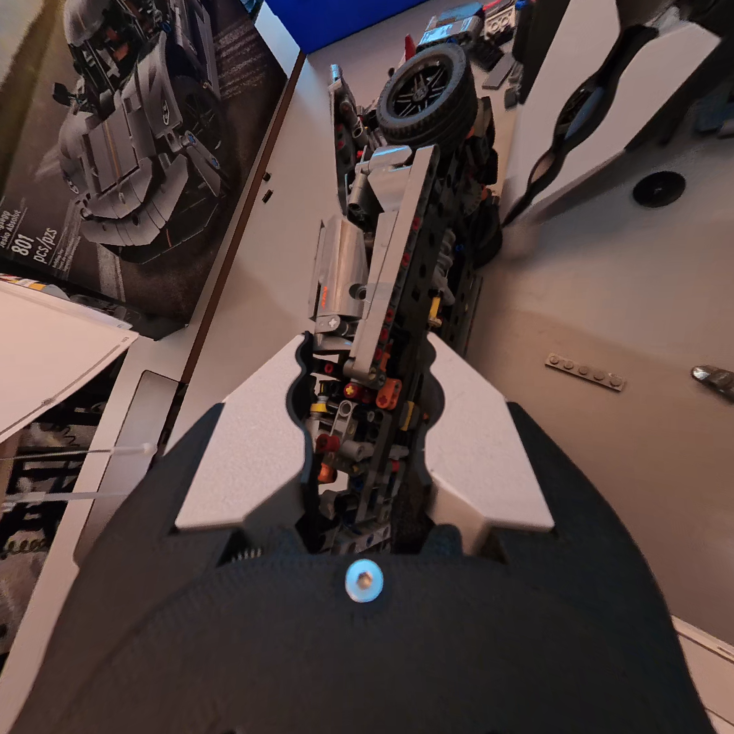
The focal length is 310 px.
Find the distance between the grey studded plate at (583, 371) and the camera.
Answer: The camera is 182 mm from the grey studded plate at (583, 371).
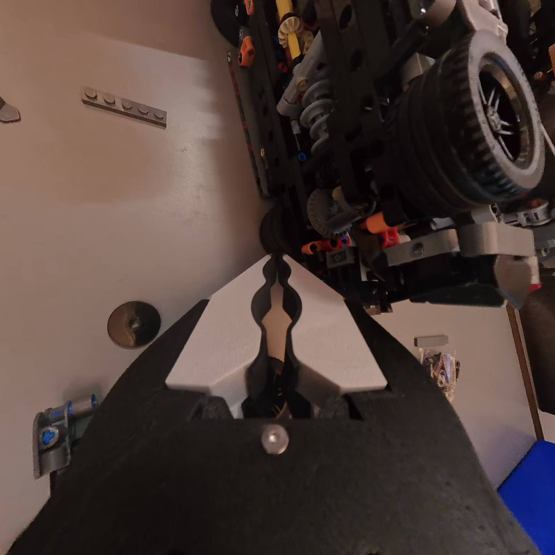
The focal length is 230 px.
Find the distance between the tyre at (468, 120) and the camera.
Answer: The camera is 55 mm from the tyre at (468, 120).
